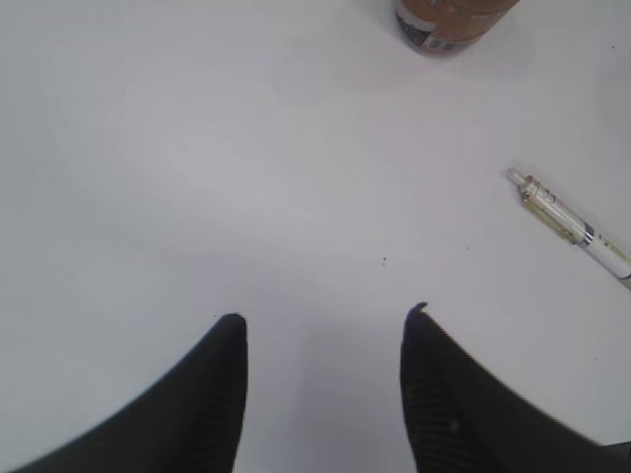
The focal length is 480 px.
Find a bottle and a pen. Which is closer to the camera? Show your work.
Bottle: at (439, 27), depth ≈ 25.3 cm
Pen: at (539, 201), depth ≈ 28.5 cm
Comparison: 25.3 < 28.5
Answer: bottle
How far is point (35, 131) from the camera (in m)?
0.269
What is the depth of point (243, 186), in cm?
27.8
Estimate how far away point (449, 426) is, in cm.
8.5
